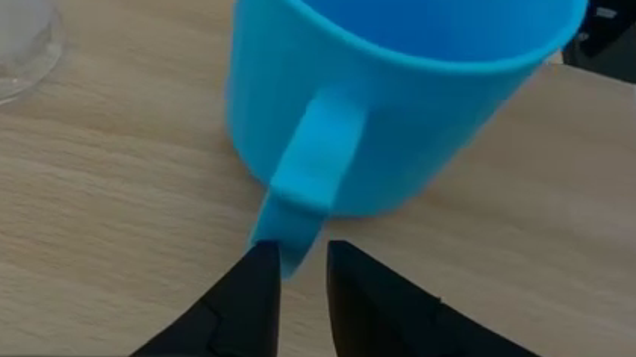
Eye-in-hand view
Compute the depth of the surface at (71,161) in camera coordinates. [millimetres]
Approximately 175 mm.
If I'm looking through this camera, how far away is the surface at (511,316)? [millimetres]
Approximately 194 mm.
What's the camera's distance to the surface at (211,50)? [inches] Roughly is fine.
Approximately 8 in.
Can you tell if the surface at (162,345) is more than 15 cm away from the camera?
Nope.
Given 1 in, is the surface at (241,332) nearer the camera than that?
Nope.
